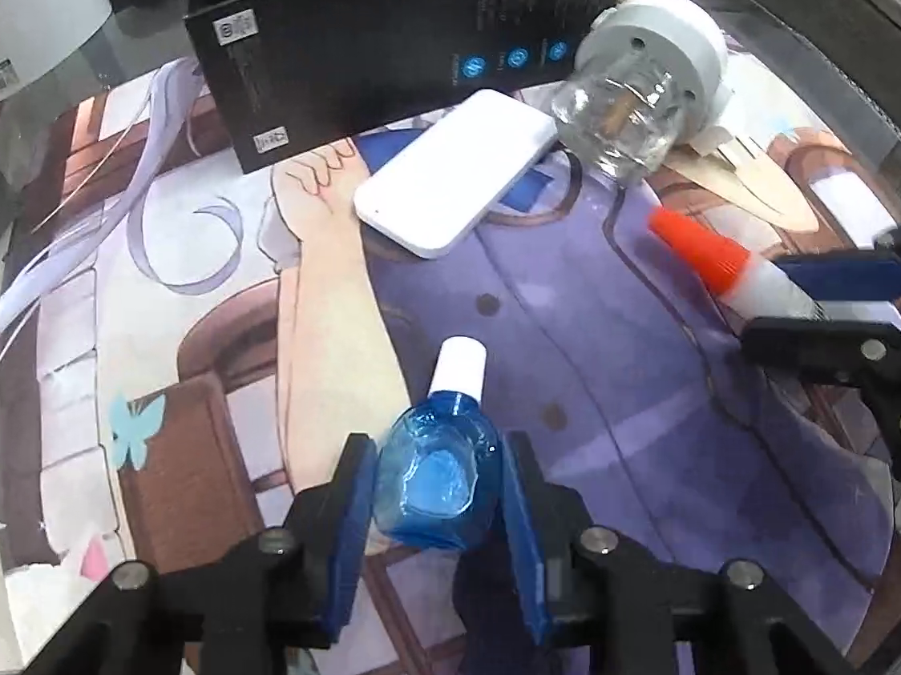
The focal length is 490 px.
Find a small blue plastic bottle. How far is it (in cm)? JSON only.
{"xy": [439, 472], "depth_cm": 10.6}
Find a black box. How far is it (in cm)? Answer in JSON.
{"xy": [345, 16], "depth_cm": 13.9}
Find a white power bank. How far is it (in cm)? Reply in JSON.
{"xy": [434, 190], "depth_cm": 16.3}
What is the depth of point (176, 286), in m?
0.153
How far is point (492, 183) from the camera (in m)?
0.164
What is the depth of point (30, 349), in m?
0.141
